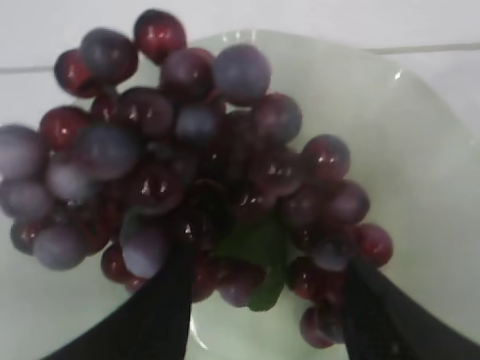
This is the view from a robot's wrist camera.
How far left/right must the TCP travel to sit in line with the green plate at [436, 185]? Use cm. 7.9 cm to the right.
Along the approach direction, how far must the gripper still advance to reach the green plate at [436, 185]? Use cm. Roughly 6.8 cm.
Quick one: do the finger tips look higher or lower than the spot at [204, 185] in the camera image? Lower.
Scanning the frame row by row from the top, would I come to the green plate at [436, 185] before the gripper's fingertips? Yes.
